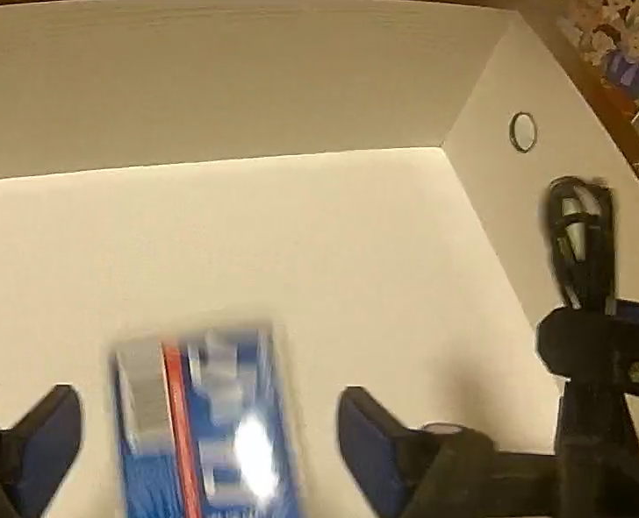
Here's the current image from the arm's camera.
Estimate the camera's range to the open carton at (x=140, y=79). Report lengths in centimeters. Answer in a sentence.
The open carton at (x=140, y=79) sits 26.3cm from the camera.
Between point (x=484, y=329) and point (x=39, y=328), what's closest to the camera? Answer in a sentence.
Looking at point (x=484, y=329) and point (x=39, y=328), the camera sits closer to point (x=39, y=328).
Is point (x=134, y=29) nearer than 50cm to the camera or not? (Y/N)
Y
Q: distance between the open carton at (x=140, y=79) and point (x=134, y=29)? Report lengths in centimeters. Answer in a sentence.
Point (x=134, y=29) lies at a distance from the open carton at (x=140, y=79) of about 2.8cm.
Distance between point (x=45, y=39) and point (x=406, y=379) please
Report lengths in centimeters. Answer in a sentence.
The straight-line distance between point (x=45, y=39) and point (x=406, y=379) is 21.1cm.
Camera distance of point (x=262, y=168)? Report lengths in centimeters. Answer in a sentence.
From the viewpoint of this photo, point (x=262, y=168) is 33.5cm away.
